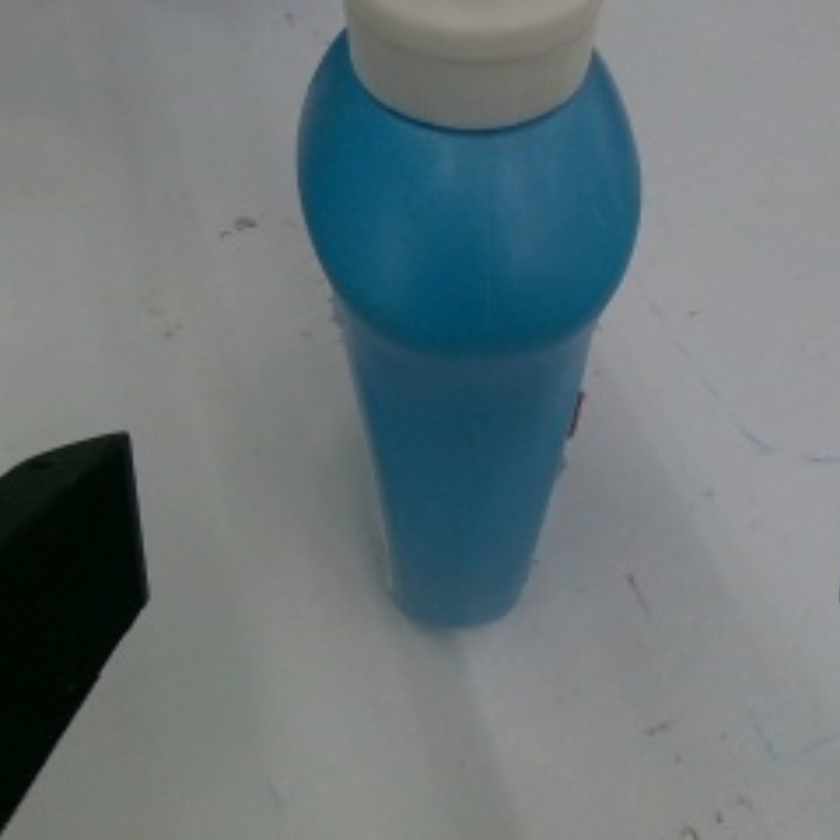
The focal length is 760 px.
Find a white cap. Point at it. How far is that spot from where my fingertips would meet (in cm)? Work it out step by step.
Where the fingertips would meet: pixel (482, 463), depth ≈ 11.2 cm
White cap: pixel (467, 61), depth ≈ 8.7 cm
Forward = object depth - fingertip depth = 8.7 - 11.2 = -2.5 cm
Right of the fingertips ≈ -0.4 cm
Down from the fingertips ≈ -4.8 cm
Distance = sqrt(forward^2 + right^2 + down^2) = sqrt((-2.5)^2 + (-0.4)^2 + (-4.8)^2) = 5.4 cm
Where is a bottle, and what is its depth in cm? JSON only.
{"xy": [467, 145], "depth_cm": 9.7}
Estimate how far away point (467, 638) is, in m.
0.24
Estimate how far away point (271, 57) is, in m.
0.38
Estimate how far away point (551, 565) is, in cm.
24.8
